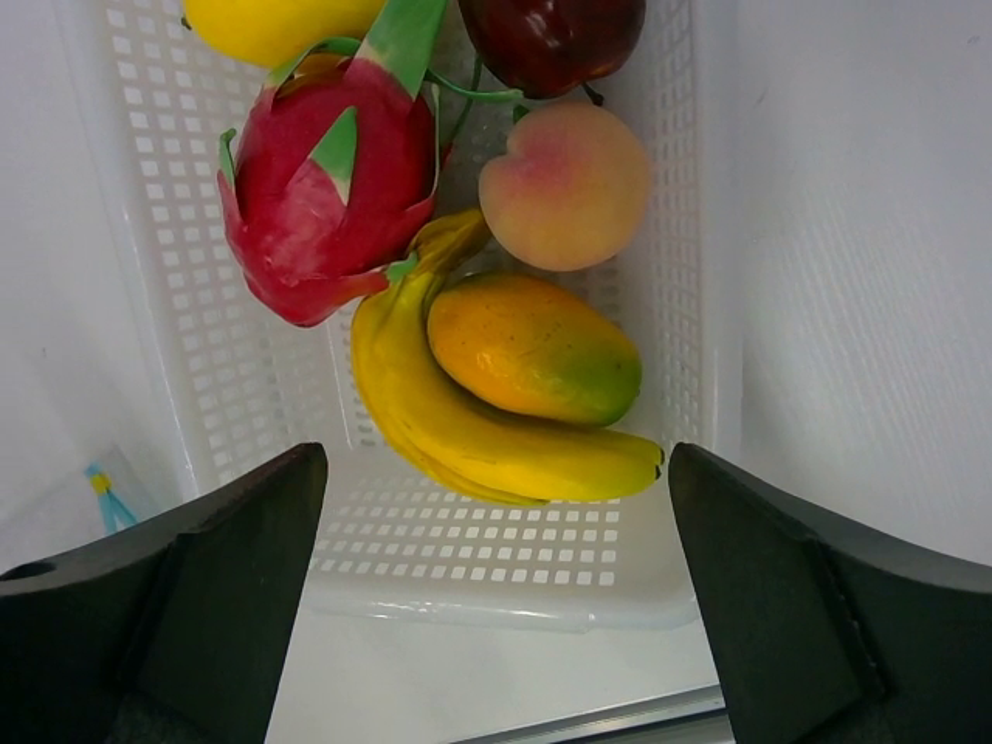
If the lemon located at (259, 31) and the orange-yellow round fruit located at (515, 337) traded places, would the lemon located at (259, 31) end up to the right or left of the orange-yellow round fruit located at (515, 337)?
right

After img = np.fliplr(img), which side of the orange-yellow round fruit located at (515, 337) is the lemon located at (259, 31) on, left or right?
right

